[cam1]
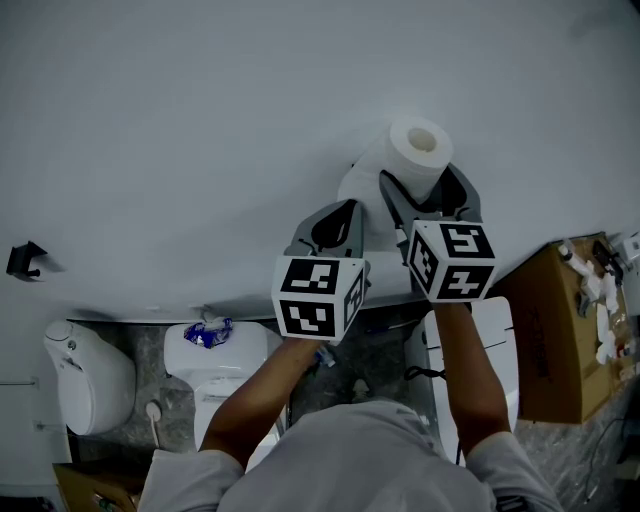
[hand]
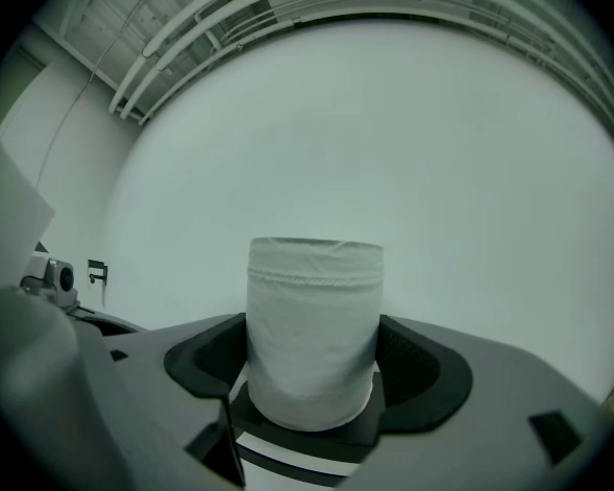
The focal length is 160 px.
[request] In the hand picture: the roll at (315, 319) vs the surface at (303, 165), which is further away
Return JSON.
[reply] {"estimate": "surface at (303, 165)"}
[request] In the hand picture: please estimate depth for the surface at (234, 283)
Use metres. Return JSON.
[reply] {"estimate_m": 0.202}
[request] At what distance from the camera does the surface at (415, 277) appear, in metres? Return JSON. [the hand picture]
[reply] {"estimate_m": 0.143}
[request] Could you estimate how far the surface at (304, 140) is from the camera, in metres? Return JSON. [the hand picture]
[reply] {"estimate_m": 0.222}
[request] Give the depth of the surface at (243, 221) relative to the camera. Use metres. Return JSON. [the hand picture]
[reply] {"estimate_m": 0.219}
